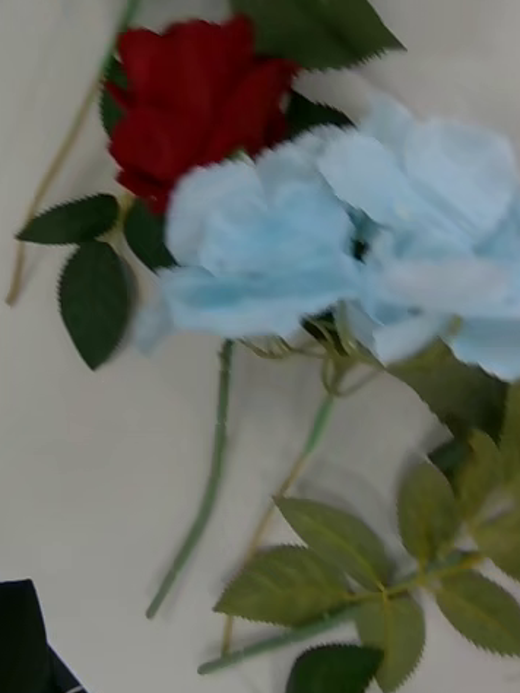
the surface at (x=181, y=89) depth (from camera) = 20.9 centimeters
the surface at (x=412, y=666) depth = 27.3 centimeters
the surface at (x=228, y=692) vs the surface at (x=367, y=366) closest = The surface at (x=367, y=366)
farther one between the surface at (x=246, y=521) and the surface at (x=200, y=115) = The surface at (x=246, y=521)
